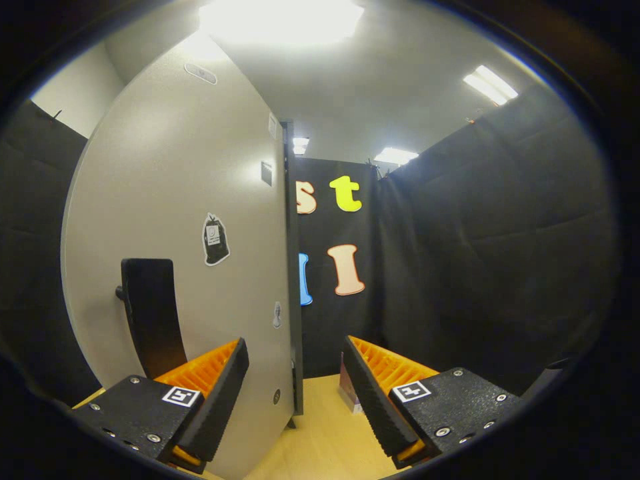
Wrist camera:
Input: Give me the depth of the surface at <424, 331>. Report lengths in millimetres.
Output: 877
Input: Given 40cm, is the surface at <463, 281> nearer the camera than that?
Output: no
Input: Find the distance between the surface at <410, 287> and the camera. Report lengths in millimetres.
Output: 1066
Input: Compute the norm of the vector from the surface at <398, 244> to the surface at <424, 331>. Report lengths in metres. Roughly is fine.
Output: 0.59
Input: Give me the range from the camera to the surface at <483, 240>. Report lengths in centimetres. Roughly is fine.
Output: 67
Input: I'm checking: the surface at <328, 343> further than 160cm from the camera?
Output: no
